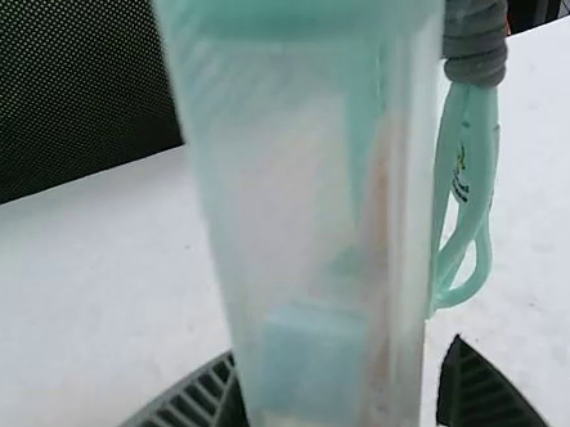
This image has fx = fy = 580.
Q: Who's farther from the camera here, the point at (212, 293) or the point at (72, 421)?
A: the point at (212, 293)
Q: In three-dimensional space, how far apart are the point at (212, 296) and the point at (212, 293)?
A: 2 millimetres
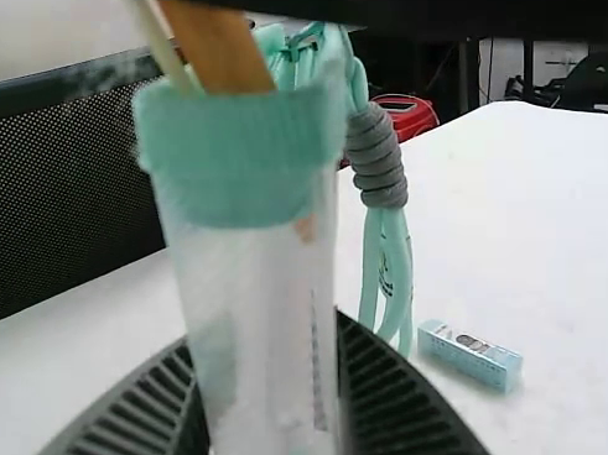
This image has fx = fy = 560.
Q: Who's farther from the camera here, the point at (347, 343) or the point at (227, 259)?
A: the point at (347, 343)
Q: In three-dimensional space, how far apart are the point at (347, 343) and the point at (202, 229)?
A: 47 millimetres
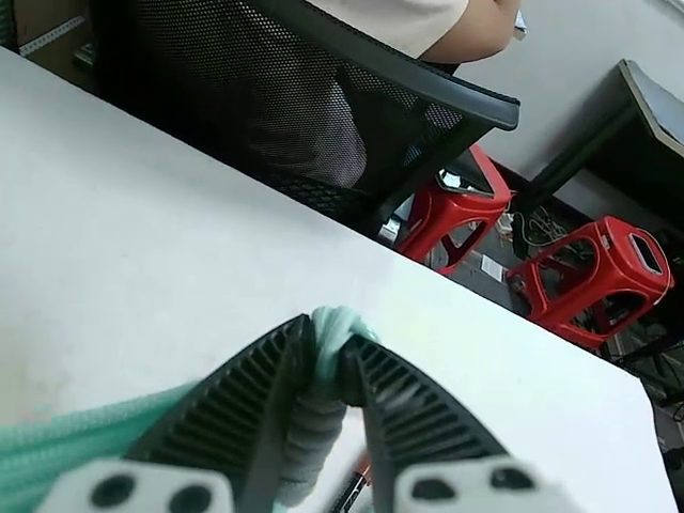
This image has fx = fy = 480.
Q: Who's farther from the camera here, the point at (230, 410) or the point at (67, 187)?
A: the point at (67, 187)
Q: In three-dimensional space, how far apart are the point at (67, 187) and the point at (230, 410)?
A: 345 millimetres
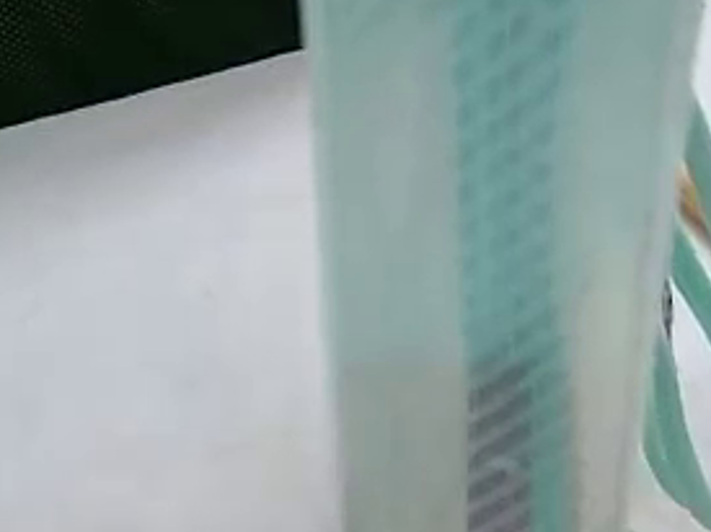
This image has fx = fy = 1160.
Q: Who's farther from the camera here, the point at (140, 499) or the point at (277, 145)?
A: the point at (277, 145)
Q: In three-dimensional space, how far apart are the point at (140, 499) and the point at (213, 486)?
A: 19 millimetres
